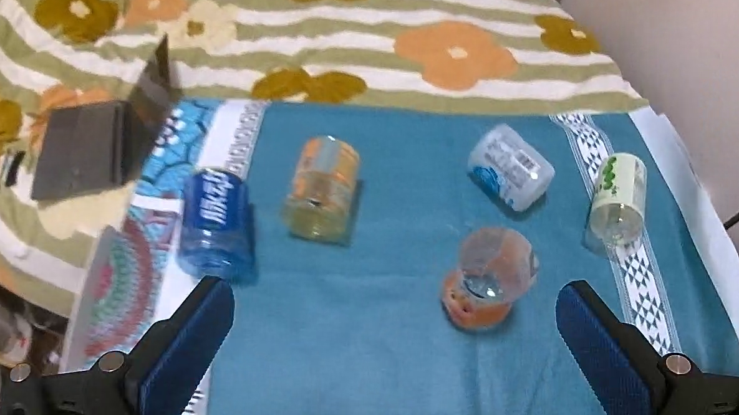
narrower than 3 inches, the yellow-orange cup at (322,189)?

yes

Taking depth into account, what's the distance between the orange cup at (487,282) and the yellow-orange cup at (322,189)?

approx. 6 inches

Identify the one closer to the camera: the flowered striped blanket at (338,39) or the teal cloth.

the teal cloth

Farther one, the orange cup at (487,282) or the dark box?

the dark box

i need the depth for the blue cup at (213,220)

approx. 11 inches

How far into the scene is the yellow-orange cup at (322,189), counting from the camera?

approx. 13 inches

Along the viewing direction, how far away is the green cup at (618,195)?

approx. 14 inches

